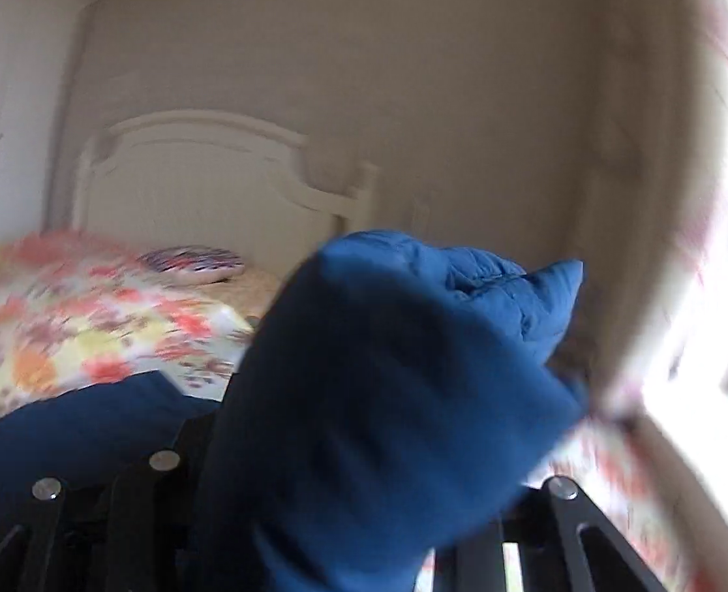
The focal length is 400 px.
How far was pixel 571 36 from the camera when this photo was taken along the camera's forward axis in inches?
42.75

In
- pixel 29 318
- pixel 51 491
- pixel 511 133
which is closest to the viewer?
pixel 51 491

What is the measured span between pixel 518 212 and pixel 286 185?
0.822 metres

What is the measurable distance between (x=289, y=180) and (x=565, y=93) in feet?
3.453

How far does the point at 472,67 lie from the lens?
4.004 ft

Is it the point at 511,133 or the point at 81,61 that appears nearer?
the point at 511,133

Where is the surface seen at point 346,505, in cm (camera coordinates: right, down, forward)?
(-0.2, 3.1, 5.4)

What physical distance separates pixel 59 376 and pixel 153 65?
170.0 centimetres

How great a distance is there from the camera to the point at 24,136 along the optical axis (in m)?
1.516

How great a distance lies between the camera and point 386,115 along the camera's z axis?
1.321 m

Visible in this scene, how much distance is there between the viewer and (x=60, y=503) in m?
0.053

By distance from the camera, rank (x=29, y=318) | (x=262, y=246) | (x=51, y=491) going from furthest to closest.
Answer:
(x=262, y=246), (x=29, y=318), (x=51, y=491)

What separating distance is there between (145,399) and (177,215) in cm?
136.5

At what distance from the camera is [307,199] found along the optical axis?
4.596 feet

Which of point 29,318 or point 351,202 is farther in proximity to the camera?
point 351,202

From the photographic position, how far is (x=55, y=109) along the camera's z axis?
5.401 ft

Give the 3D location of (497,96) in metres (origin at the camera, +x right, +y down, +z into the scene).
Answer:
(0.480, -0.672, 1.220)

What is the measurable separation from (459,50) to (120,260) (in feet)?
4.187

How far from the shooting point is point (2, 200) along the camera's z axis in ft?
4.927

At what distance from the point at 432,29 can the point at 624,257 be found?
101.6 cm

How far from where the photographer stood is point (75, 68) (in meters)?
1.574

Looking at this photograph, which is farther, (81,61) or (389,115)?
(81,61)

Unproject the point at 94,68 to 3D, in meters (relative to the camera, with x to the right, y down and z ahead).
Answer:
(-1.402, -1.229, 1.547)
